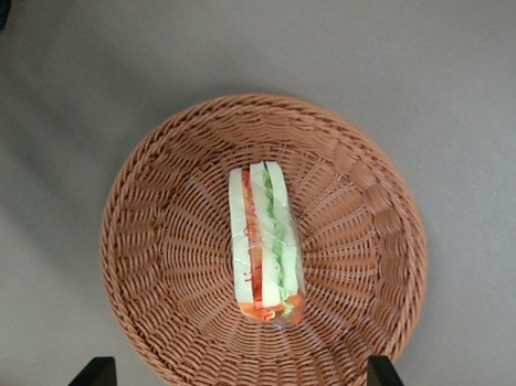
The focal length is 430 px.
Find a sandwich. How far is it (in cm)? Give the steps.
Pixel: (263, 245)
Edges: (232, 246), (298, 241)
Size in the image = sqrt((298 - 232)**2 + (246 - 241)**2) = 66 px
True size ~ 5.0 cm
Depth = focal length * true size / size in the image = 430 * 5.0 / 66 = 32.6 cm
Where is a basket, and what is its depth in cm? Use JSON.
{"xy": [159, 227], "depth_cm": 42.8}
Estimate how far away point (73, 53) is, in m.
0.42
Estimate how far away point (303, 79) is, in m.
0.39
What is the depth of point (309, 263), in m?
0.40
